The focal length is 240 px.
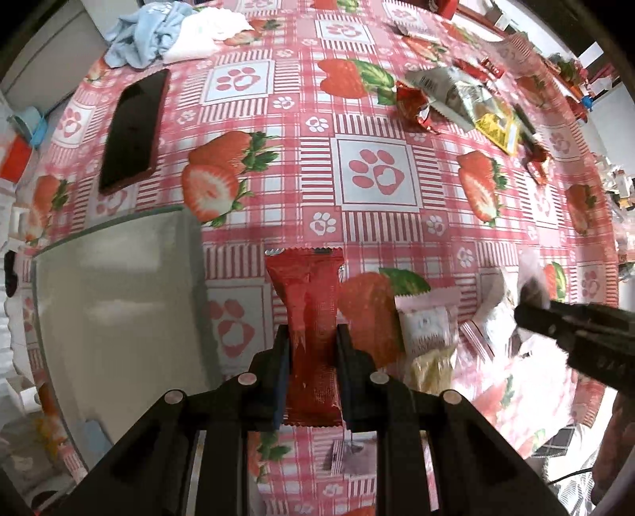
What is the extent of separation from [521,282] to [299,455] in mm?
279

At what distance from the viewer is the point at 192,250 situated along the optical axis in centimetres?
15.3

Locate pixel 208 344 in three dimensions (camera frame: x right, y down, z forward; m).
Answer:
(-0.076, 0.055, 0.164)

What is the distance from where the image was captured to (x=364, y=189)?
0.186 m

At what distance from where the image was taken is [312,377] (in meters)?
0.107

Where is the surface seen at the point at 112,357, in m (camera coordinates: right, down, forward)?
(-0.178, 0.078, 0.153)

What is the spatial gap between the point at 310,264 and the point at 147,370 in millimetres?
164

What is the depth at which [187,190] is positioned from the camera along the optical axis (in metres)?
0.177

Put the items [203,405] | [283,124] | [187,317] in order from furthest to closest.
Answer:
[283,124] → [187,317] → [203,405]

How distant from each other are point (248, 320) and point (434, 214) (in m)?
0.176

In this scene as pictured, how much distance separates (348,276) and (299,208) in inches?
2.47

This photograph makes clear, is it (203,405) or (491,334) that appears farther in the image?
(491,334)

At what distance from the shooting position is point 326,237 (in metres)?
0.181

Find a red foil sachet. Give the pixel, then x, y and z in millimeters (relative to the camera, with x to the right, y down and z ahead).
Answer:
(310, 317), at (-1, 23, 114)

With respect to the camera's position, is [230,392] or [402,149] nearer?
[230,392]

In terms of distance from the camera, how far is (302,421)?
10.5 cm

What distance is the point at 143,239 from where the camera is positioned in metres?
0.166

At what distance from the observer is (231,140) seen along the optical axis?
0.599 ft
